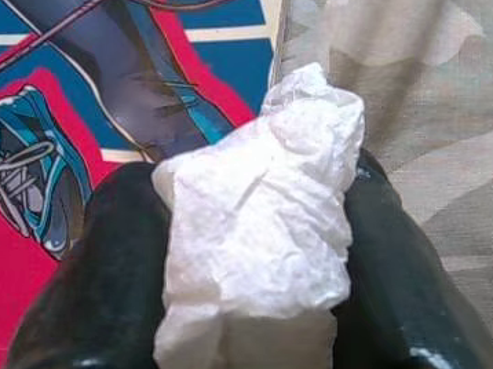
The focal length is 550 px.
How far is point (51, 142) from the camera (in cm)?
11.5
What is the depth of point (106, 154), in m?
0.110
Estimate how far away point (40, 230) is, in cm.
11.2
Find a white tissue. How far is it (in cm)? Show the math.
Location: (259, 234)
Endpoints: (170, 248), (344, 264)
Apparent span = sqrt((344 - 170)**2 + (264 - 248)**2) = 175 px
Physical span ~ 1.9 cm
Depth = focal length * physical span / apparent span = 550 * 1.9 / 175 = 6.0 cm
